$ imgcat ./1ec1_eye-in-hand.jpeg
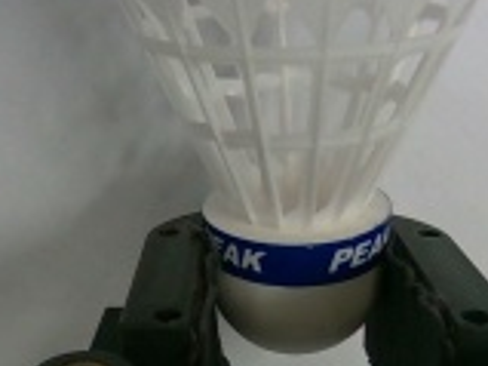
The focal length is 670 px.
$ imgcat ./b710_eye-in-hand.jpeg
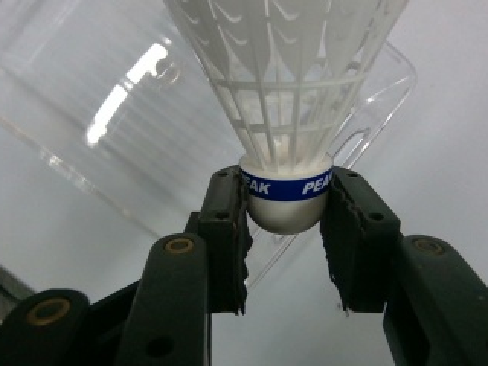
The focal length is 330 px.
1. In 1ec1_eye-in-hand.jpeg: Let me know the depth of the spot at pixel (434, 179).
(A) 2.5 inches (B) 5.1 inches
B
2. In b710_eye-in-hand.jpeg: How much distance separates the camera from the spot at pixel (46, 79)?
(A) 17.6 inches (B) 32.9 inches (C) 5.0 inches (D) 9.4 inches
D
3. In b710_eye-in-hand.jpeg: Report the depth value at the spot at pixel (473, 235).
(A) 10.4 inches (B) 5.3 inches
A
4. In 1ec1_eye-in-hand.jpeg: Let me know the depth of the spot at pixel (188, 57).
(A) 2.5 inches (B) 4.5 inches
A
